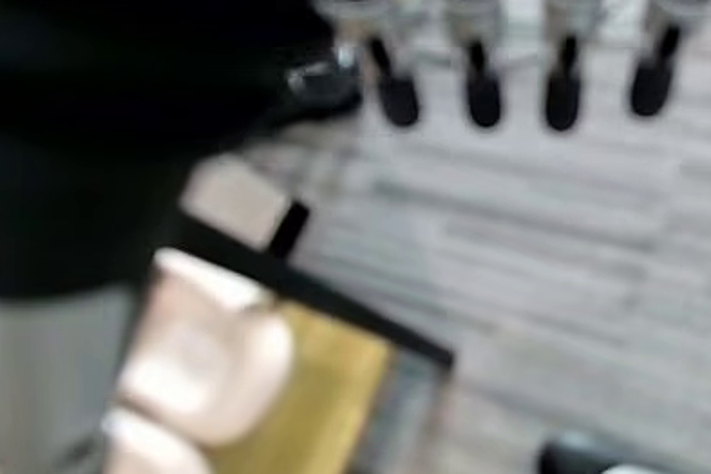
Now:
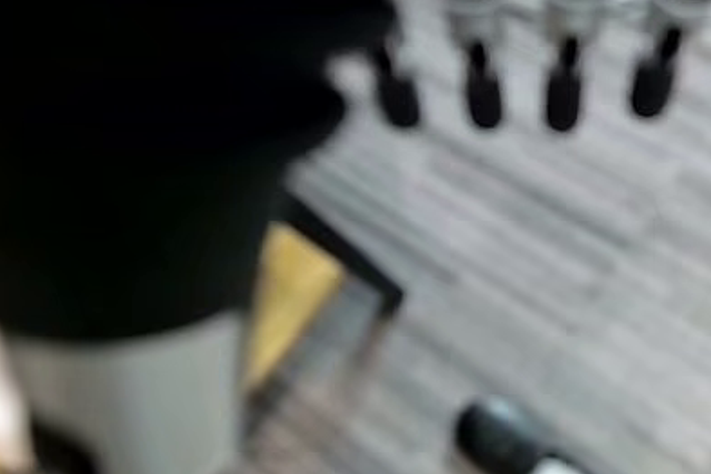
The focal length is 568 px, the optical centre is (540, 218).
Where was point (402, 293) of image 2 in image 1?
[452, 356]
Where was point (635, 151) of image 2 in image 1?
[632, 157]
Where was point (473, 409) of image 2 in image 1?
[549, 448]
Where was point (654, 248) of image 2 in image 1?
[678, 242]
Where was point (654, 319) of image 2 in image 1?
[698, 310]
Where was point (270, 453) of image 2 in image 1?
out of view
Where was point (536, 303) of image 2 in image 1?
[580, 327]
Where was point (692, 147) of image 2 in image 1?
[685, 137]
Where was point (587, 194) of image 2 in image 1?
[598, 211]
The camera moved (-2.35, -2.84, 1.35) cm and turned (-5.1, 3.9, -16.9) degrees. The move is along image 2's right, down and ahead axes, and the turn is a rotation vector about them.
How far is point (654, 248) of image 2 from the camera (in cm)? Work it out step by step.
Match in image 1: (678, 242)
Lens distortion: small
Corrected for the turn = (678, 242) rotated by (5.1, -3.9, 16.9) degrees = (633, 225)
Parallax in y = 225 - 248 = -23 px
Pixels from centre = 225 - 218 = 7 px
Depth = (focal length * move down - pixels from centre * move ahead) / parallax = (568 * (-2.84) - 7 * 1.35) / (-23) = (-1613.12 - 9.45) / (-23) = -1622.57 / (-23) = 70.5 cm
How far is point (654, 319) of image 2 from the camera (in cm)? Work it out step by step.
Match in image 1: (698, 310)
Lens distortion: small
Corrected for the turn = (698, 310) rotated by (5.1, -3.9, 16.9) degrees = (631, 293)
Parallax in y = 293 - 319 = -26 px
Pixels from centre = 293 - 218 = 75 px
Depth = (focal length * move down - pixels from centre * move ahead) / parallax = (568 * (-2.84) - 75 * 1.35) / (-26) = (-1613.12 - 101.25) / (-26) = -1714.37 / (-26) = 65.9 cm
